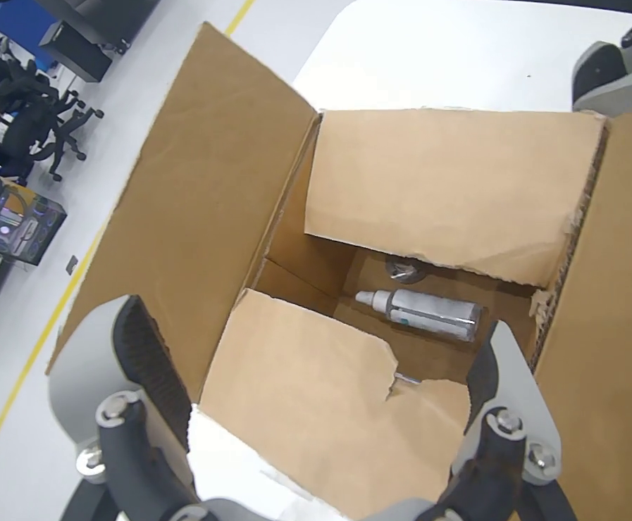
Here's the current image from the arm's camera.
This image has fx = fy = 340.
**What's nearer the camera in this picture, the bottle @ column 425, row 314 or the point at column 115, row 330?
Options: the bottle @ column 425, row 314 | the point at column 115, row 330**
the point at column 115, row 330

